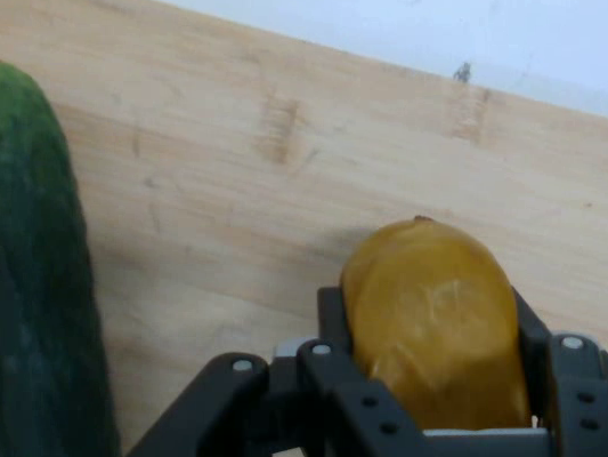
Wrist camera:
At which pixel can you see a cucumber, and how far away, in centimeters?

(22, 281), 18.5 cm

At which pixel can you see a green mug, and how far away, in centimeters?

Green mug not found.

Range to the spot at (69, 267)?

Approx. 19.7 cm.

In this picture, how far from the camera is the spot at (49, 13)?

Approx. 21.9 cm.

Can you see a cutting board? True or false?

True.

